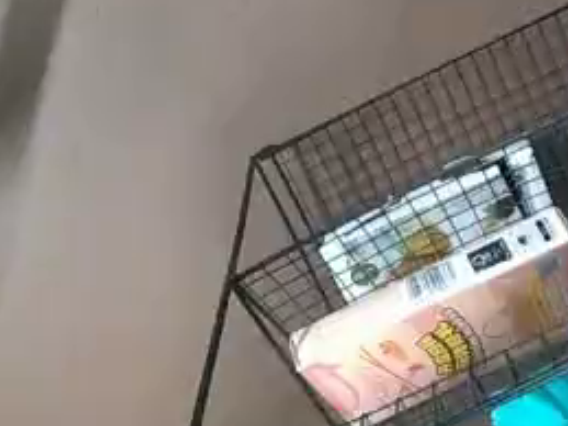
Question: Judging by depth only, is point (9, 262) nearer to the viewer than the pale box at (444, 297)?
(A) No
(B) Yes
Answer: A

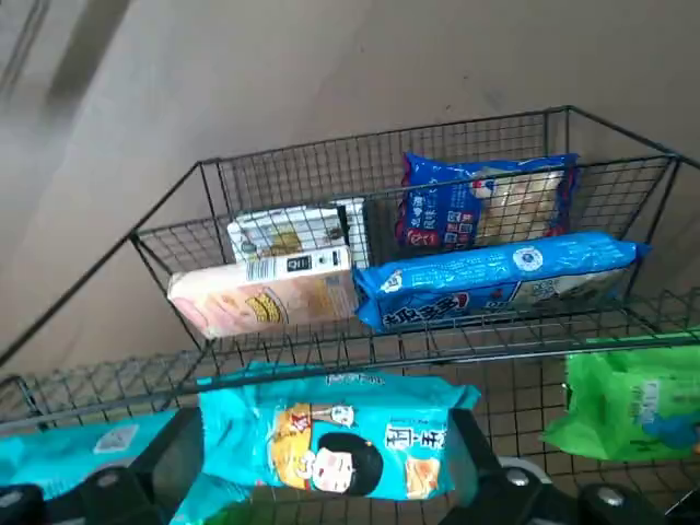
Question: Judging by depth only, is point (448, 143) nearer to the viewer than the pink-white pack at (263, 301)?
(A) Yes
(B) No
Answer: B

